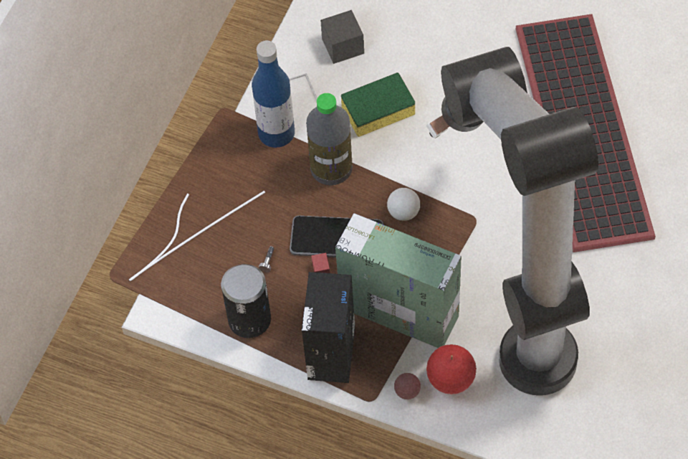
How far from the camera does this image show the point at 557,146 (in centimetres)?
230.7

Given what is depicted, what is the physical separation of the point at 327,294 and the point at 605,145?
1.878 ft

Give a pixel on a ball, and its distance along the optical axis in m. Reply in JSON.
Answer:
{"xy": [407, 386], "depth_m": 2.732}

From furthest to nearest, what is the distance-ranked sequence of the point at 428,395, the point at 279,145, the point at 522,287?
the point at 279,145
the point at 428,395
the point at 522,287

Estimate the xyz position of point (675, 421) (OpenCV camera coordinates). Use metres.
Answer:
(0.488, 0.282, 2.730)

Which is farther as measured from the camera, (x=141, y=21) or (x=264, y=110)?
(x=141, y=21)

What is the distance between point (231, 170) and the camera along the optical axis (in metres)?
2.97

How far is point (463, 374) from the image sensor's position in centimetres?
271.5

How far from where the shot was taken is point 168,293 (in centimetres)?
286.3

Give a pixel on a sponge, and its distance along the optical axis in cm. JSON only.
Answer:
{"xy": [378, 104], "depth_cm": 298.5}

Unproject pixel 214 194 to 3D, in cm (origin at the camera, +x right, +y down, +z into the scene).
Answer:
(-20.6, -5.5, 295.0)

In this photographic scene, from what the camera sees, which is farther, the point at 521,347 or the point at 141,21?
the point at 141,21

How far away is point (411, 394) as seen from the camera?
2.74m

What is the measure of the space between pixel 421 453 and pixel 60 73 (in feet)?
3.11

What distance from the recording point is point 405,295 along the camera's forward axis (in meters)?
2.70

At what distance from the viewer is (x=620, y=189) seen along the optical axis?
9.554ft

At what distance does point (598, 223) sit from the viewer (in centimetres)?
288.3

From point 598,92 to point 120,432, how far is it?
1.11 metres

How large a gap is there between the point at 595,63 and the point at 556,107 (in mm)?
110
